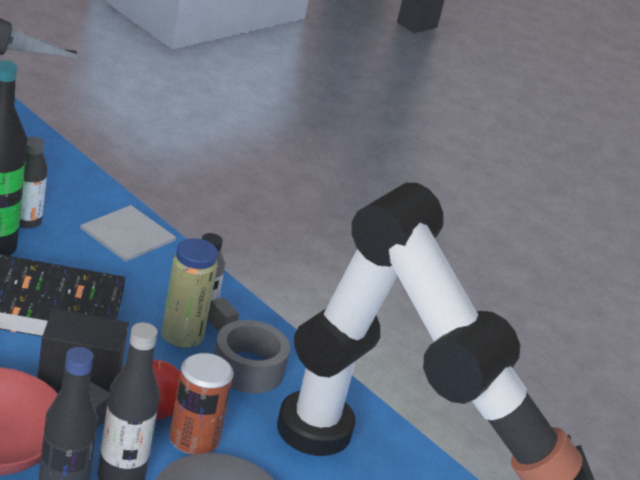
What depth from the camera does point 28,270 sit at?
2116 mm

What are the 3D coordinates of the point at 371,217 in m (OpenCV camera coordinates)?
(0.061, -0.026, 1.742)

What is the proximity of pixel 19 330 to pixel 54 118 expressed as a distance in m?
2.00

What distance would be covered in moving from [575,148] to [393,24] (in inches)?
32.51

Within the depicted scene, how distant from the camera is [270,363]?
6.620 ft

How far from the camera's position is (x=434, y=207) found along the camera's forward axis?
1.77 m

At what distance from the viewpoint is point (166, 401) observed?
6.272 ft

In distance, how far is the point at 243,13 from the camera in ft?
14.93

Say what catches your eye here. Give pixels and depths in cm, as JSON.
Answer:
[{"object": "box", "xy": [86, 335], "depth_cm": 192.4}]

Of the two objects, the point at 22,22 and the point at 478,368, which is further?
the point at 22,22

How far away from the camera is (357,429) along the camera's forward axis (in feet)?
6.61

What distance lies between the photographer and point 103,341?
1921 millimetres

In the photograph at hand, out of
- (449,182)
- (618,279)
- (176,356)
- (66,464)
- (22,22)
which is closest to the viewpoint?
(66,464)

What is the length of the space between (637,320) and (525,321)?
1.014 feet

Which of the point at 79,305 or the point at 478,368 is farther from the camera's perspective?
the point at 79,305

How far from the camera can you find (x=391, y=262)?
1746 mm

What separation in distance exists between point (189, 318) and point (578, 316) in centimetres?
181.5

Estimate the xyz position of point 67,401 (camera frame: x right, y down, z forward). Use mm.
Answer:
(-287, 184, 1687)
